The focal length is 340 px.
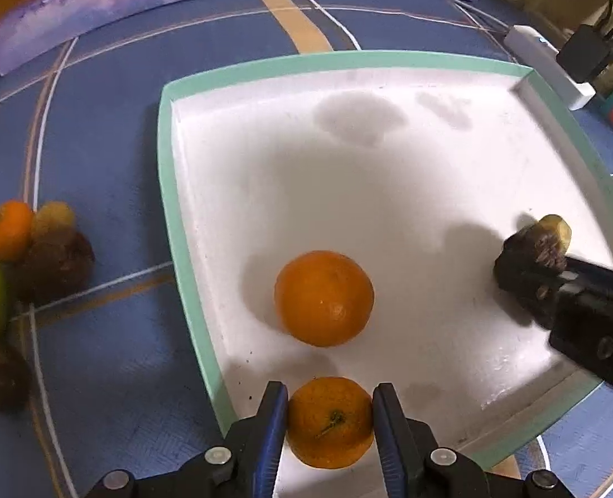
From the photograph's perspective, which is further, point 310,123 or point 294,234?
point 310,123

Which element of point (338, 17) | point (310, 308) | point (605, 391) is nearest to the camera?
point (310, 308)

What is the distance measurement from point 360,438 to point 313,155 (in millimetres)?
144

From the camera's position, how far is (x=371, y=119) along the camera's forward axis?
20.2 centimetres

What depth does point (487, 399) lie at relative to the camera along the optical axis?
0.139m

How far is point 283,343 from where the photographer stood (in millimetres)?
143

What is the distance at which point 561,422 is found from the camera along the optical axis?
0.135 meters

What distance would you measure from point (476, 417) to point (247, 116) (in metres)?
0.207

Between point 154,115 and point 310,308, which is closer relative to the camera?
point 310,308

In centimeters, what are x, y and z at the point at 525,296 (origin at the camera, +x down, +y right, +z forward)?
(2.0, 10.9, 14.4)

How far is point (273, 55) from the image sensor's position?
0.217 metres

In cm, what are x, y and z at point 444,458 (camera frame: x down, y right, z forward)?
(4.9, 3.3, 6.6)

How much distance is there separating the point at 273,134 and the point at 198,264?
0.087 meters

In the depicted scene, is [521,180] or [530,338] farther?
[521,180]

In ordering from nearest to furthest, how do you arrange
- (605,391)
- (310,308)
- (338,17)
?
(310,308) → (605,391) → (338,17)

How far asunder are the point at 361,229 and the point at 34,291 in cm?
16.8

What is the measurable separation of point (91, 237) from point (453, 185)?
205mm

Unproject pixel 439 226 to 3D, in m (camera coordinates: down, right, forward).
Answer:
(-0.014, 0.071, 0.175)

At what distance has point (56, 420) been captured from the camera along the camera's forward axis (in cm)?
11.8

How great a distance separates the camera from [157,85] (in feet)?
0.665

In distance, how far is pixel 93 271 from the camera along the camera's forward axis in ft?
0.490

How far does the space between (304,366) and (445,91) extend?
0.220m

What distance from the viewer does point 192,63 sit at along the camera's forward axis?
21.2 centimetres
